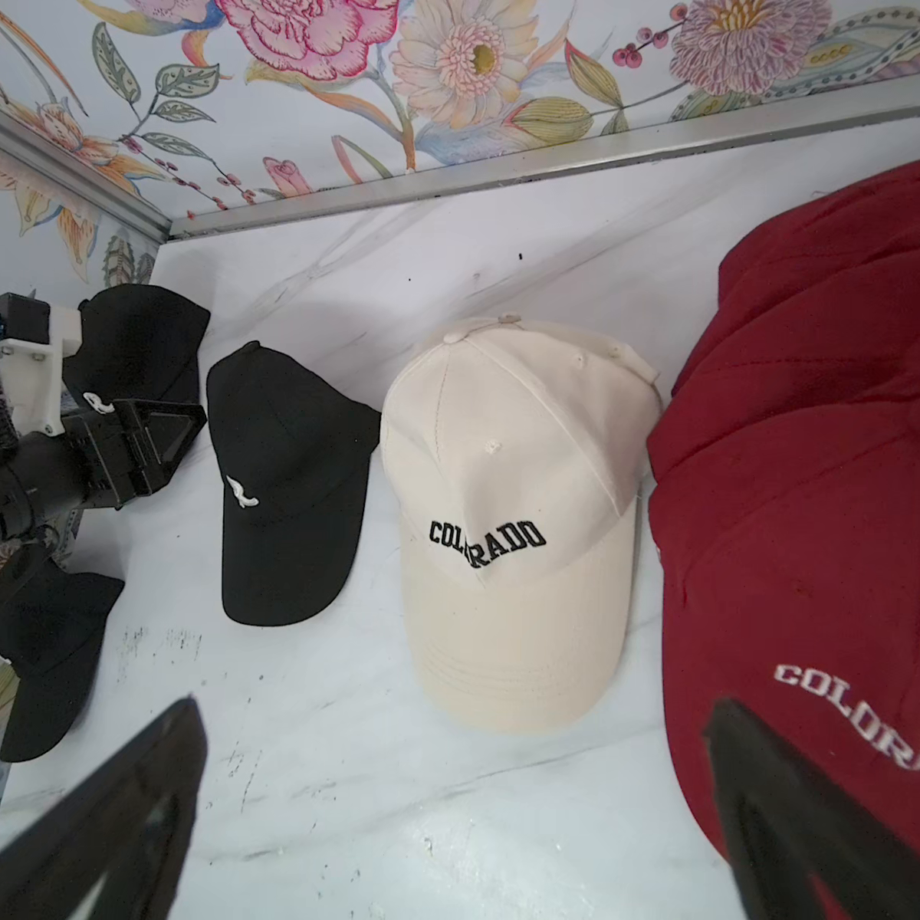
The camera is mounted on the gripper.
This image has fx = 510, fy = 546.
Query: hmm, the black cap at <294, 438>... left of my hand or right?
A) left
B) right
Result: A) left
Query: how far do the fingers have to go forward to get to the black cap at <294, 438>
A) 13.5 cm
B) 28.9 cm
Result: B) 28.9 cm
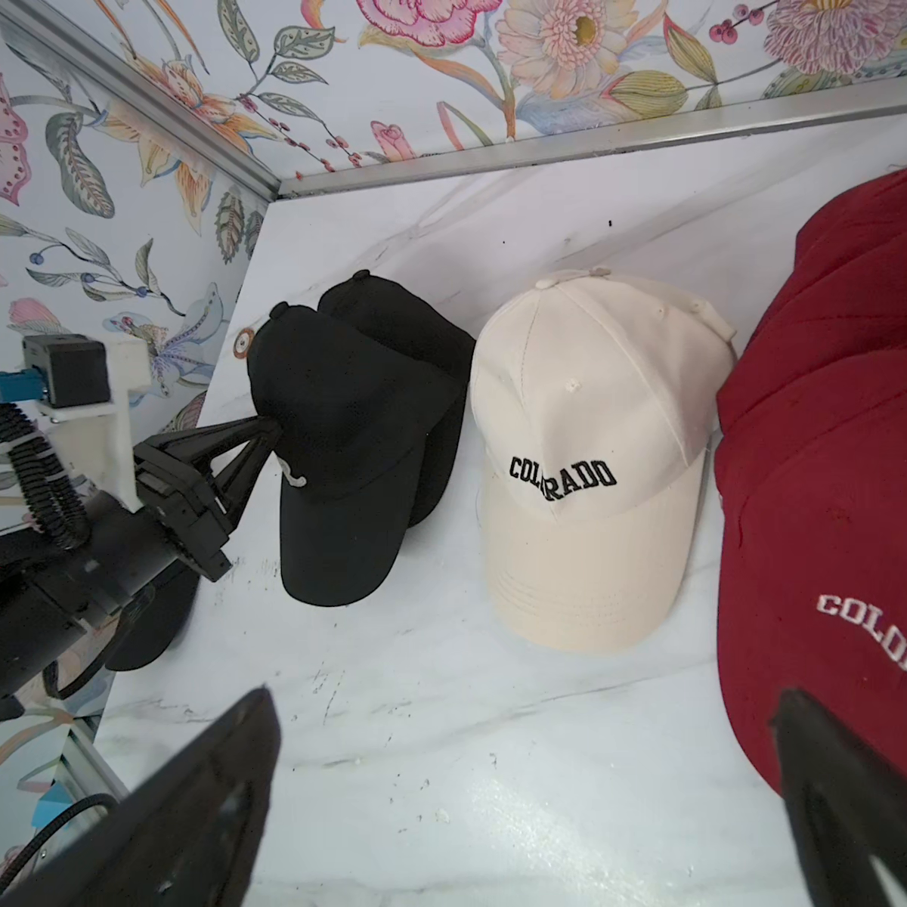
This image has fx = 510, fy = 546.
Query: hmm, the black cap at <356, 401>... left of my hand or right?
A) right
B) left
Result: B) left
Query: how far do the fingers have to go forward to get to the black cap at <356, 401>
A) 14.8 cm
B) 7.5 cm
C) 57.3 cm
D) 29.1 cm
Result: D) 29.1 cm
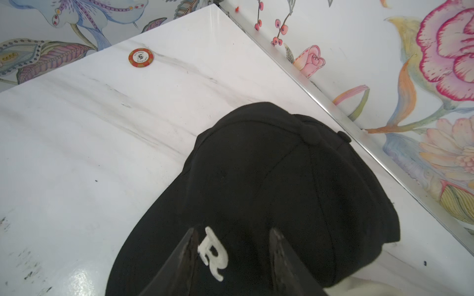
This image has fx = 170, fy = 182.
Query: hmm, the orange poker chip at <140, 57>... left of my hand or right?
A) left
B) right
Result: A) left
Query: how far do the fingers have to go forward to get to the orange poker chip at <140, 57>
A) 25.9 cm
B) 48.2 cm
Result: A) 25.9 cm
